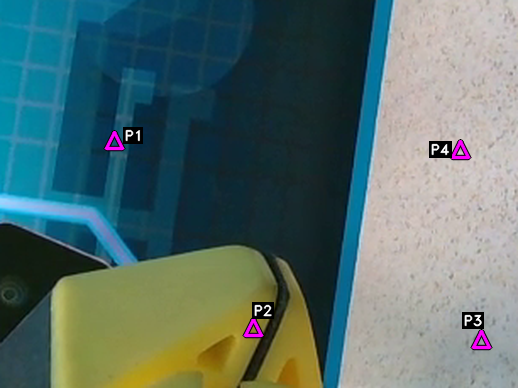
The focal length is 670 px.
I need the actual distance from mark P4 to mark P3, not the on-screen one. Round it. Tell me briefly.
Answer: Straight line: 13 centimetres.
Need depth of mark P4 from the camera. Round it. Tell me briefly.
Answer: I'd estimate 45 centimetres.
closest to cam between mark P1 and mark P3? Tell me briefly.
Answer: Mark P3 is in front.
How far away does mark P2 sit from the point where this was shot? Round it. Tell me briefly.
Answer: About 10 centimetres.
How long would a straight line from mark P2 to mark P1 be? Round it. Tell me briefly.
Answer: The distance is about 58 centimetres.
